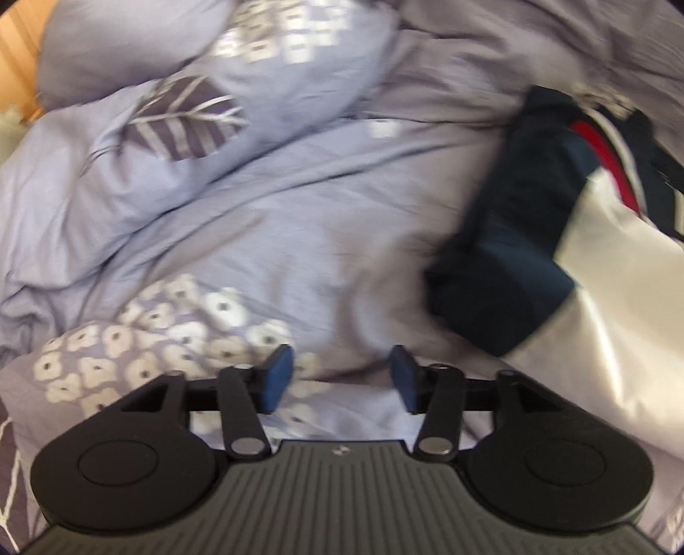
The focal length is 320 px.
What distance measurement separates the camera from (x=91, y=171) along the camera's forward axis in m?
0.146

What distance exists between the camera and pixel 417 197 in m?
0.213

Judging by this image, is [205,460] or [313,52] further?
[313,52]

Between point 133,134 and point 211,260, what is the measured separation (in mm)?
94

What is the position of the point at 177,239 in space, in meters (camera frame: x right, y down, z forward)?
(-0.105, -0.025, 0.183)

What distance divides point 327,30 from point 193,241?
16.9 cm

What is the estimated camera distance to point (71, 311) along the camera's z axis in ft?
0.526

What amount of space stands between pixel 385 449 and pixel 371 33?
0.280m

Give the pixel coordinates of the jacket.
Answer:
(505, 222)

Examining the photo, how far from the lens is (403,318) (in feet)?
0.582

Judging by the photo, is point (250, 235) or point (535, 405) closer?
point (535, 405)

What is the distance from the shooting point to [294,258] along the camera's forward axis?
0.599 feet

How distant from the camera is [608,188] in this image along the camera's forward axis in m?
0.159

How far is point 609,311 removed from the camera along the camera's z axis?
150 mm

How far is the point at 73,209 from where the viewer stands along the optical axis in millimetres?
143

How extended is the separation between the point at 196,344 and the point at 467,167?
0.226m

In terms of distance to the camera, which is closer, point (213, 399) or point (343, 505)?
point (343, 505)

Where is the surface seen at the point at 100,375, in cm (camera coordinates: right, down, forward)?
(-13.1, 5.3, 13.0)
